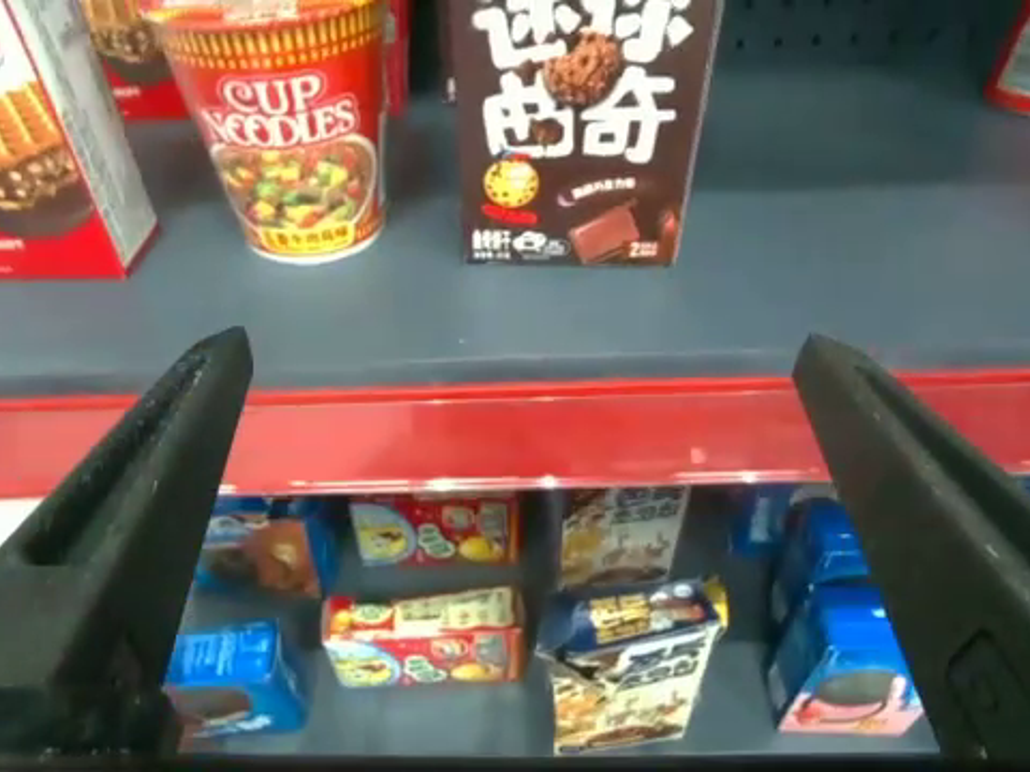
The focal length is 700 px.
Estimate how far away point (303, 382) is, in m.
0.250
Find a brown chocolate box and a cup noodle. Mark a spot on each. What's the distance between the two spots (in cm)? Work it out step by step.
Brown chocolate box: pixel (580, 129), depth: about 25.1 cm
Cup noodle: pixel (290, 119), depth: about 25.2 cm
Gap across the image: about 10.5 cm
Depth gap = 25.2 - 25.1 = 0.1 cm
Distance = sqrt(gap across the image^2 + depth gap^2) = sqrt(10.5^2 + 0.1^2) = 10.5 cm
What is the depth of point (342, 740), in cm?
54.4
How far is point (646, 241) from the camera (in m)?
0.279
